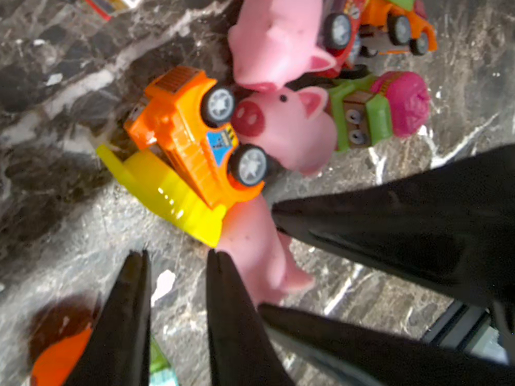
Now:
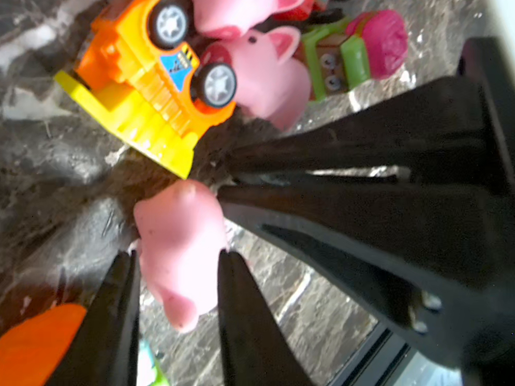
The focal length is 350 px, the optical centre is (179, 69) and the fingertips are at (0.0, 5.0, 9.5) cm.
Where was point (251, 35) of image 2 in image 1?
[283, 93]
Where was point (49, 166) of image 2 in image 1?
[97, 196]
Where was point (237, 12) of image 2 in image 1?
[275, 71]
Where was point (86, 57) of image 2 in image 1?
[139, 120]
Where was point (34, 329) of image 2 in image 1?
[70, 348]
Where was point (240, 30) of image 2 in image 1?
[275, 86]
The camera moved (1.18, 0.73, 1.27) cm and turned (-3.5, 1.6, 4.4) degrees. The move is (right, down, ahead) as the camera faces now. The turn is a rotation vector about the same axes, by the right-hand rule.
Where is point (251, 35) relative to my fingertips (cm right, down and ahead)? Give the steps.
Match in image 1: (283, 93)
Lens distortion: small, but non-square pixels can throw off triangulation
Estimated depth ≈ 11.9 cm
Right of the camera = (x − centre x) × depth ÷ focal length = (251 − 179) × 11.9 ÷ 350 = 2.4 cm
Down from the camera = (y − centre y) × depth ÷ focal length = (35 − 69) × 11.9 ÷ 350 = -1.2 cm
Offset = (right, down, depth) − fingertips = (2.4, -1.2, 11.9) − (0.0, 5.0, 9.5) = (2.4, -6.2, 2.4) cm
Between the fingers? no
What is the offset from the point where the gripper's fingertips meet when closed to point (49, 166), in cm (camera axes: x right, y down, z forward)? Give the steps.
Match in image 1: (97, 196)
Lens distortion: small
Corrected for the turn = (97, 196) rotated by (3.5, -1.6, -4.4) degrees = (97, 179)
Shift in x = 97 − 49 = 48 px
Pixels from centre = 97 − 179 = -82 px
Depth = (focal length × move right − pixels from centre × move ahead) ÷ shift = (350 × 1.18 − (-82) × 1.27) ÷ 48 = (413 − (-104.14)) ÷ 48 = 517.14 ÷ 48 = 10.8 cm
Right of the camera ≈ -4.0 cm
Down from the camera ≈ 2.8 cm
Offset = (right, down, depth) − fingertips = (-4.0, 2.8, 10.8) − (0.0, 5.0, 9.5) = (-4.0, -2.2, 1.3) cm
Between the fingers? no
